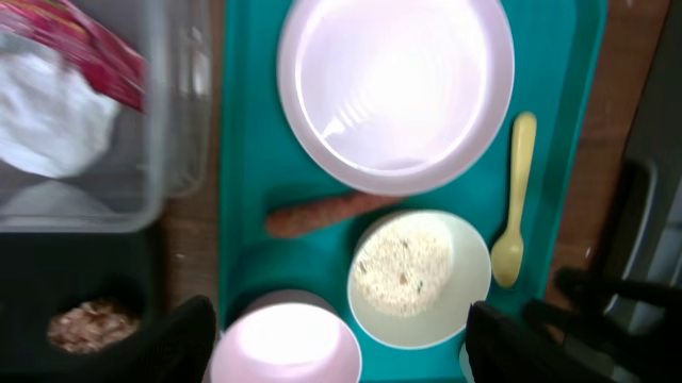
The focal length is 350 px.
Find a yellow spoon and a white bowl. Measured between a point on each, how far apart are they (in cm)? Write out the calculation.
Yellow spoon: at (507, 249), depth ≈ 32.1 cm
White bowl: at (418, 331), depth ≈ 31.6 cm
Offset in the image plane ≈ 11.3 cm
Depth offset = 32.1 − 31.6 = 0.5 cm
Distance = √(offset in the image plane² + depth offset²) = √(11.3² + 0.5²) = 11.3 cm
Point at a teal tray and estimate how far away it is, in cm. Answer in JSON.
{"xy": [273, 177], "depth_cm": 28.9}
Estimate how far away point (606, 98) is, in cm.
31.8
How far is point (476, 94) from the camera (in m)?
0.29
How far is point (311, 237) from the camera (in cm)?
30.4
